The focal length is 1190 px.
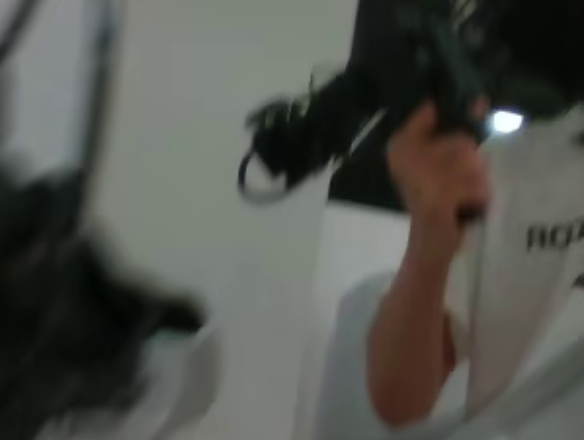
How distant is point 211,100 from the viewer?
6.080 ft

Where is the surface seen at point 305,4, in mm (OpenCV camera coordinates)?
(22, -350, 1923)

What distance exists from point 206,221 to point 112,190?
149mm

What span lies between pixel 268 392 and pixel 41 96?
3.322 ft

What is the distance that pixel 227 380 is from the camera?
5.856ft

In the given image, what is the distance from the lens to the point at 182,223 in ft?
5.92

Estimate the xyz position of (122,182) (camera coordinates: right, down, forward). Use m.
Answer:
(-0.255, -0.056, 1.789)

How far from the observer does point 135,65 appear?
6.002 ft

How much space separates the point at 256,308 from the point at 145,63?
0.41 m

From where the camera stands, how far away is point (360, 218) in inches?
133.26

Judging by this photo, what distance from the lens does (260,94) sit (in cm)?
187.8

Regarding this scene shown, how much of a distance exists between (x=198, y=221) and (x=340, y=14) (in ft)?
1.40

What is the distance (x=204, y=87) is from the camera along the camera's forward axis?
6.078 feet

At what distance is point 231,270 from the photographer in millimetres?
1815

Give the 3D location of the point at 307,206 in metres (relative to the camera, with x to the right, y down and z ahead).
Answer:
(0.025, -0.022, 1.871)

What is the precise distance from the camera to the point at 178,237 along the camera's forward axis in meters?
1.80

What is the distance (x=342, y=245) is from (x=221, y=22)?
155.4 cm
